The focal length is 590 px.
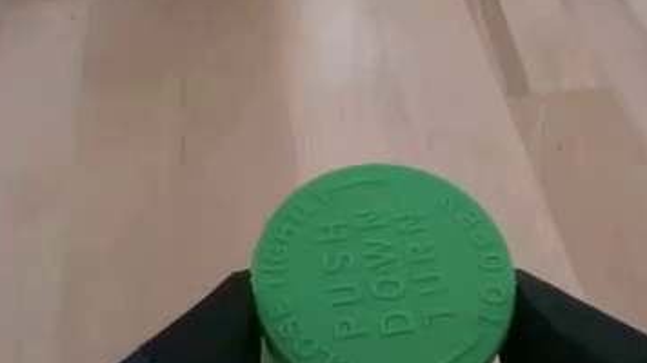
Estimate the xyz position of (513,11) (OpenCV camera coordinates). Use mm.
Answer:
(95, -85, 293)

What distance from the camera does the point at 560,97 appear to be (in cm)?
26.1

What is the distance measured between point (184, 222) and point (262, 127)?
0.180ft

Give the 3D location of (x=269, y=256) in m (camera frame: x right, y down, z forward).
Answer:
(-0.010, 0.014, 0.105)

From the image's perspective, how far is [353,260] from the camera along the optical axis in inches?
4.13

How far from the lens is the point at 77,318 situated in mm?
214

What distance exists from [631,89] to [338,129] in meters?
0.13

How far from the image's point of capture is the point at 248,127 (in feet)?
0.85

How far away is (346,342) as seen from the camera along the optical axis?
9.7 centimetres

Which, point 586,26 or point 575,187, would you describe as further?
point 586,26

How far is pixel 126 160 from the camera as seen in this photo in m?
0.25

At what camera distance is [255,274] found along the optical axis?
10.3 centimetres

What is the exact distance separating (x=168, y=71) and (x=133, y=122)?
0.03 m

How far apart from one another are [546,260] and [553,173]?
0.04 m

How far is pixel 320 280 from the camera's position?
10.2cm

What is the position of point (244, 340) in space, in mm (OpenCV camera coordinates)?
(-12, 23, 85)

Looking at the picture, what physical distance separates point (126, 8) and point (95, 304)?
0.17m

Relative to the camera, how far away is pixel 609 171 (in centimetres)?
23.8

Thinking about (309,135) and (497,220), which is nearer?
(497,220)

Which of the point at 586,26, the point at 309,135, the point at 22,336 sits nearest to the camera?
the point at 22,336

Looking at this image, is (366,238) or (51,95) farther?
(51,95)

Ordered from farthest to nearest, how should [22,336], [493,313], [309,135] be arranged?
1. [309,135]
2. [22,336]
3. [493,313]

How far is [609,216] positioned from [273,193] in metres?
0.13
